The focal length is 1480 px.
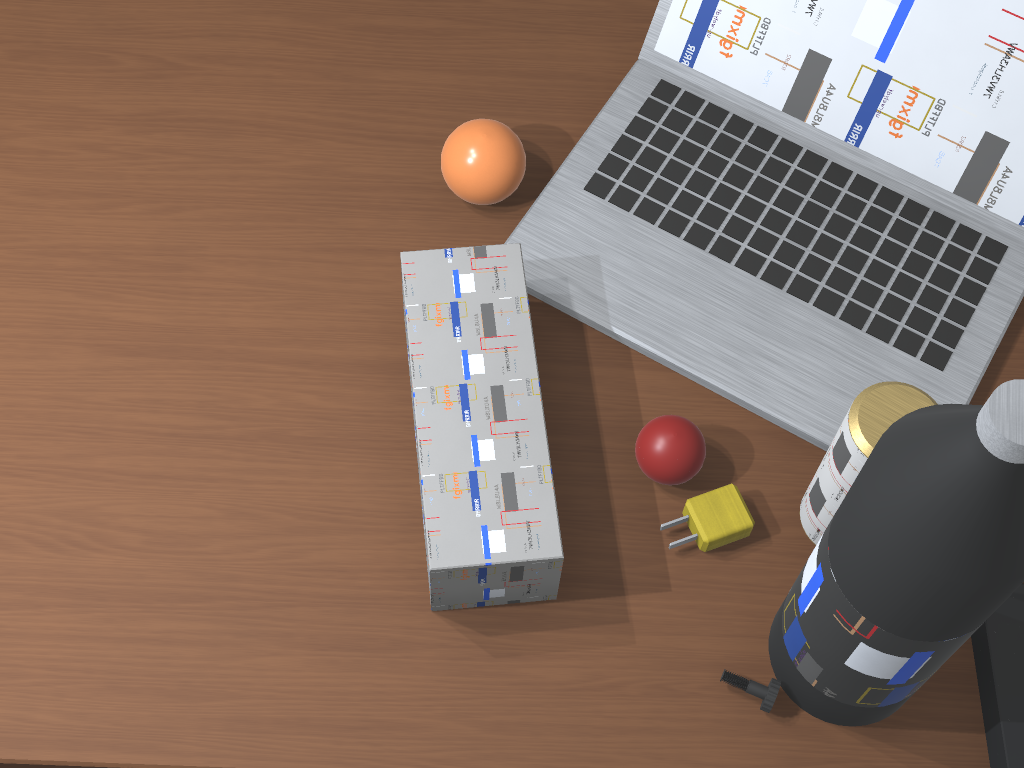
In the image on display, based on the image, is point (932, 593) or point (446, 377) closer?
point (932, 593)

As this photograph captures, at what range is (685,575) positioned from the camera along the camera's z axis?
34.66 inches

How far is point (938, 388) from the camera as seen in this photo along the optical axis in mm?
932

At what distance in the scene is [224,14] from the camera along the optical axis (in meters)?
1.069

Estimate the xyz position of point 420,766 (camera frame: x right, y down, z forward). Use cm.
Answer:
(-5.1, 21.3, 82.2)

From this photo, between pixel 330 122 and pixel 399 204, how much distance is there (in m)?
0.084

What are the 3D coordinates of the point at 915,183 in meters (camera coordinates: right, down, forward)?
(0.274, -0.136, 1.001)

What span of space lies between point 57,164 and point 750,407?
49.3cm

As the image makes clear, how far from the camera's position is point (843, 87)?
99.4 centimetres

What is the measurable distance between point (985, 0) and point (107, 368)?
1.971 ft

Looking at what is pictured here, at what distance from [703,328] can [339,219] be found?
0.832 ft

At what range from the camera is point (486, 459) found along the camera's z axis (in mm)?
835

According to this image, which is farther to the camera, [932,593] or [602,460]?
[602,460]

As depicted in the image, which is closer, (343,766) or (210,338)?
(343,766)

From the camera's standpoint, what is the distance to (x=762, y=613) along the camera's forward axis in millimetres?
871

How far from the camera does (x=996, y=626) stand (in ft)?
2.766

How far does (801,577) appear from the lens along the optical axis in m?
0.788
